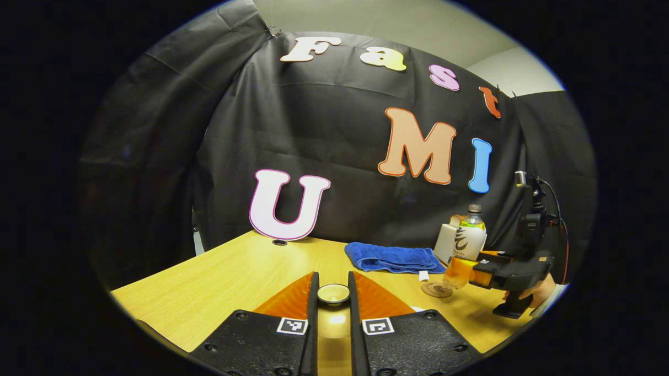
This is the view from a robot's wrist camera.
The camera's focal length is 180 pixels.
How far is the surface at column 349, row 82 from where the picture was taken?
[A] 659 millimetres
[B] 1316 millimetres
A
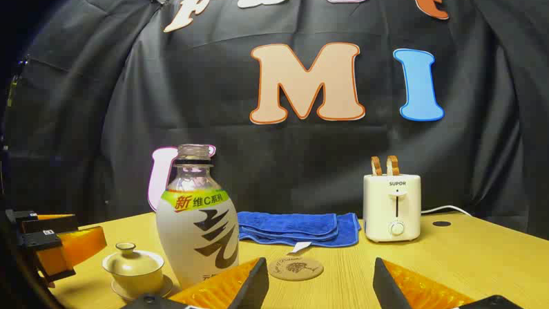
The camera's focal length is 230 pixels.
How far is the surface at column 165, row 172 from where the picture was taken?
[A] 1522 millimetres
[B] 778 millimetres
B
